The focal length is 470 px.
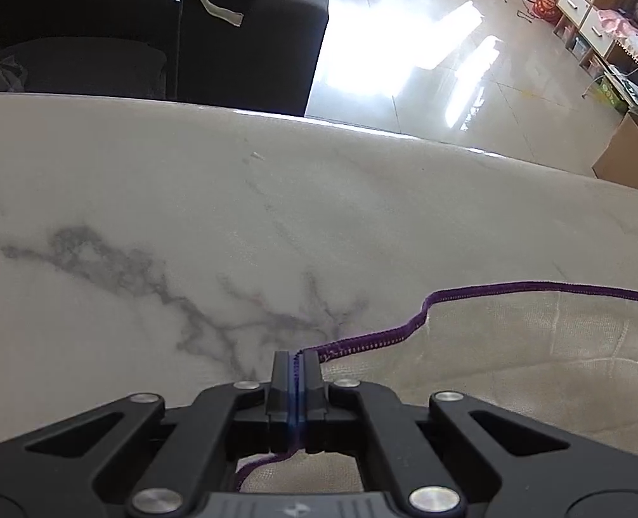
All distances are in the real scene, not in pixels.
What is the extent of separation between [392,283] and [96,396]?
0.553 ft

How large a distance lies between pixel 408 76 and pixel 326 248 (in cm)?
181.8

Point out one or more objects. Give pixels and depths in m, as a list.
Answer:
- white marble table (56, 194): 0.247 m
- towel (531, 359): 0.257 m

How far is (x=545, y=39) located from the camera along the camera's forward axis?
2.718 m

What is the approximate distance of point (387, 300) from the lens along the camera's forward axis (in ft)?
0.849

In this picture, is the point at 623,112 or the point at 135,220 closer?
the point at 135,220

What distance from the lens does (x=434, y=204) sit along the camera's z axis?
31.3 cm

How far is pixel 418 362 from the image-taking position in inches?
9.47

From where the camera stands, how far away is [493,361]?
0.251 meters

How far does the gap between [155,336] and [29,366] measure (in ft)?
0.214

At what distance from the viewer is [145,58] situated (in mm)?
825

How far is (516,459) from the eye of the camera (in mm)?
67

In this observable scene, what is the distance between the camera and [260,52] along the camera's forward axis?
3.060 feet

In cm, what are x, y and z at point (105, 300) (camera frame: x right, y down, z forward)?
(-10.7, 2.1, 21.9)

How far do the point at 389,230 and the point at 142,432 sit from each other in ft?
0.751

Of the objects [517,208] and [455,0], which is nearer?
[517,208]

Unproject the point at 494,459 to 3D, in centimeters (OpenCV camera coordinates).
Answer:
(2.9, 3.2, 6.8)

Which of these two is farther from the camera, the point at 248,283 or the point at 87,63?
the point at 87,63
